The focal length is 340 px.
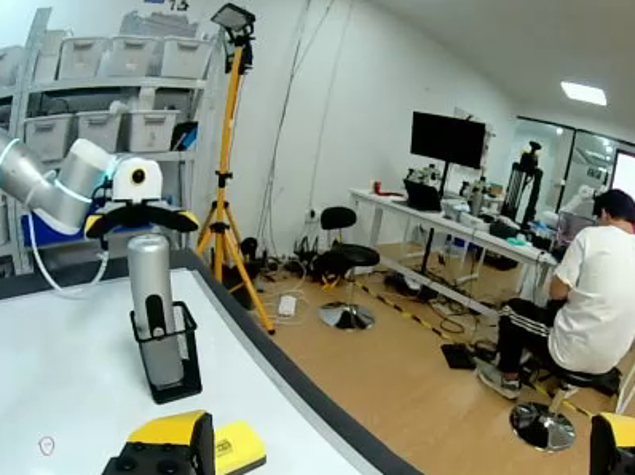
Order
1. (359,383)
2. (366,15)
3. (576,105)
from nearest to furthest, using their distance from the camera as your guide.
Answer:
(359,383), (366,15), (576,105)

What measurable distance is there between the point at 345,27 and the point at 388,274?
2402 mm

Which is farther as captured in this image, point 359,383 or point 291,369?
point 359,383

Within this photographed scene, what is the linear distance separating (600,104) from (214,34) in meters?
4.815

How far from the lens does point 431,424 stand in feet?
4.164

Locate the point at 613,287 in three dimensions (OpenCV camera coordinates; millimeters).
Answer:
(1030, 156, 838)

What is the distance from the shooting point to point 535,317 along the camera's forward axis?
123.0cm

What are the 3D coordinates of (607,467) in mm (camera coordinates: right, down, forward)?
(66, 56, 43)

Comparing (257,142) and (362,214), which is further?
(362,214)

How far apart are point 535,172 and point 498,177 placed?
1.546 m

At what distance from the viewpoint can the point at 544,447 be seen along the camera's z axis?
1.027 m

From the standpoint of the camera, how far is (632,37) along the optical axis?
5.031ft

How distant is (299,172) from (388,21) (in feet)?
6.162

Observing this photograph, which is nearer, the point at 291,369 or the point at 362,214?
the point at 291,369

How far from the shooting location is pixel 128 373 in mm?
398

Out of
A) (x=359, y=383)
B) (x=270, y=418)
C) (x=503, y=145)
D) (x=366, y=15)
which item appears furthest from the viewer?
(x=503, y=145)

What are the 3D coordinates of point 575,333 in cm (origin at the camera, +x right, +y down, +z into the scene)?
(93.1, 34.6, 93.0)

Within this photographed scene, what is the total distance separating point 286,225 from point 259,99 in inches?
44.45

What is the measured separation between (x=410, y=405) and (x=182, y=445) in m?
1.581

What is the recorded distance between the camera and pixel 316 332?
1987mm

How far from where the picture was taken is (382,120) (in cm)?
330.9

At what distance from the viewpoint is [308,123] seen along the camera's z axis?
9.405ft

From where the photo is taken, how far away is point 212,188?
2422 mm
